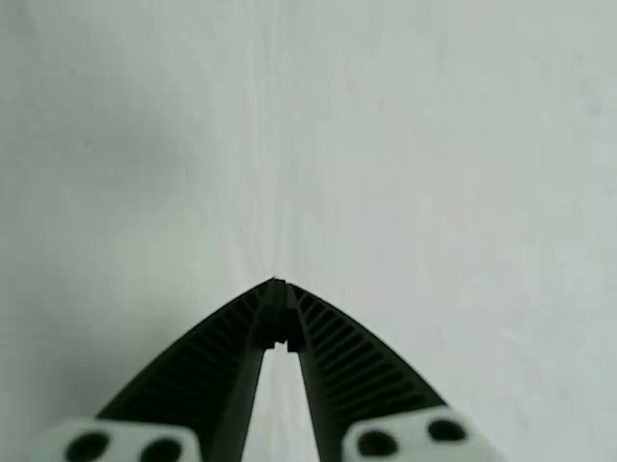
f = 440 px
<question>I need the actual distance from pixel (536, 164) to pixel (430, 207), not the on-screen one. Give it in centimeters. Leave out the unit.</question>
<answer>4.6</answer>
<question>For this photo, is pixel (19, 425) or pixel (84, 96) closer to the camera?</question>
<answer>pixel (84, 96)</answer>
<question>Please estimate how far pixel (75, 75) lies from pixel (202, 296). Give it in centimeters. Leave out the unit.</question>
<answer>10.5</answer>
